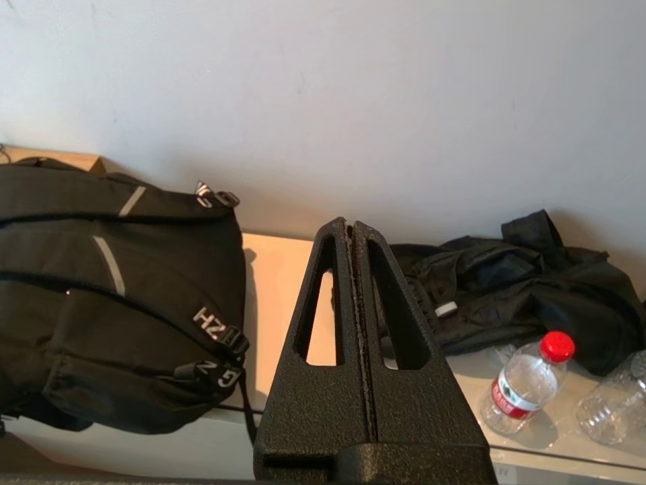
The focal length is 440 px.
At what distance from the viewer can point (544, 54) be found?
21.68 inches

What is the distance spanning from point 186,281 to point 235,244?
14.8cm

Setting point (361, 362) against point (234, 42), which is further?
point (234, 42)

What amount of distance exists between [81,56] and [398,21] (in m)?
0.476

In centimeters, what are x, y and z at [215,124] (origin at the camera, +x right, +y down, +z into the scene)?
(-17.6, -19.4, 71.6)

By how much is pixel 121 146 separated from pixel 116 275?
1.198 ft

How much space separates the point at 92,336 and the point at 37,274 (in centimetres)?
9.5

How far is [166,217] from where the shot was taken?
0.622 m

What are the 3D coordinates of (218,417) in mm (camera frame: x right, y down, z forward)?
(-154, 259, 638)

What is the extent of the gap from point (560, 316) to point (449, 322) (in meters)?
0.154

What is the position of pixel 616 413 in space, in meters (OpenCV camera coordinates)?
(0.394, 0.229, 0.586)

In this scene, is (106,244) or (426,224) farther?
(426,224)

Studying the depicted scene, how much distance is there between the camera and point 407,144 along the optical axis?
682 millimetres

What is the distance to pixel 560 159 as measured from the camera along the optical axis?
657 millimetres

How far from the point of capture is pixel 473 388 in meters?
0.664

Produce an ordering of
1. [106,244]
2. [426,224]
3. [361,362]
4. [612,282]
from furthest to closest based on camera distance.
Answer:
[426,224] > [612,282] > [106,244] > [361,362]

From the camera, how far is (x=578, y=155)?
64.8 centimetres

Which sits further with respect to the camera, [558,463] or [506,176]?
[506,176]

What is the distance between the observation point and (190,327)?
0.532 metres

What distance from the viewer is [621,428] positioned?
23.59 inches

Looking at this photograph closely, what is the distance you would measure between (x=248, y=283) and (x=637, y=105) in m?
0.649

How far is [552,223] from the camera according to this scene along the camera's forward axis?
730mm

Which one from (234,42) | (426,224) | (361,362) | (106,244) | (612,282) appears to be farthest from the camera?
(426,224)
